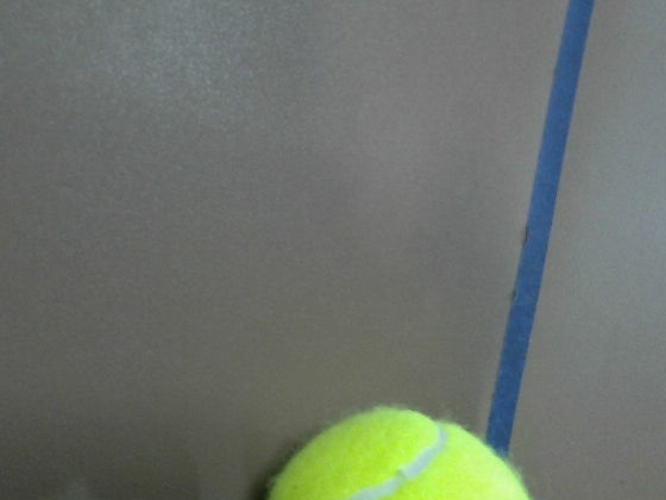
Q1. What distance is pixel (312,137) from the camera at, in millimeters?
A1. 155 mm

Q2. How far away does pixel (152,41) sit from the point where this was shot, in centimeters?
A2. 13.9 cm

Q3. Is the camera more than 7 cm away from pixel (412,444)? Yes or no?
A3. yes

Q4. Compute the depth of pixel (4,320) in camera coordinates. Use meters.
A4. 0.130 m

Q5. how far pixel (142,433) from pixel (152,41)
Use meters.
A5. 0.102 m

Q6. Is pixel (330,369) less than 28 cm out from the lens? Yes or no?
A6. yes

